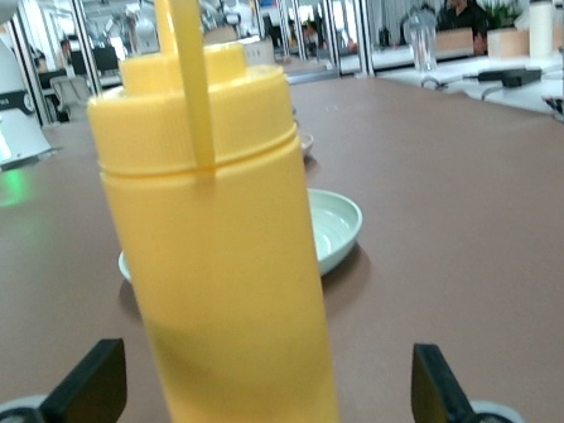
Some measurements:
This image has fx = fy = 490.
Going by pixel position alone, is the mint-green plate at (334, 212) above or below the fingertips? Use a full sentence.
In the 2D image, the mint-green plate at (334, 212) is above the fingertips.
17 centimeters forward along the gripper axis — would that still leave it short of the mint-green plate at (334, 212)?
yes
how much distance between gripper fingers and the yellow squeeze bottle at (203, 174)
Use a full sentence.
From the end effector fingertips to the yellow squeeze bottle at (203, 174) it is 7.1 centimeters.
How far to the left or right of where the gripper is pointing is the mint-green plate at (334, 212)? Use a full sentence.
For the fingers to line up with the mint-green plate at (334, 212), the hand should shift 4.0 centimeters right.
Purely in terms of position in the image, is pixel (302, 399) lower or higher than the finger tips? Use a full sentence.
In the image, pixel (302, 399) appears lower than the finger tips.
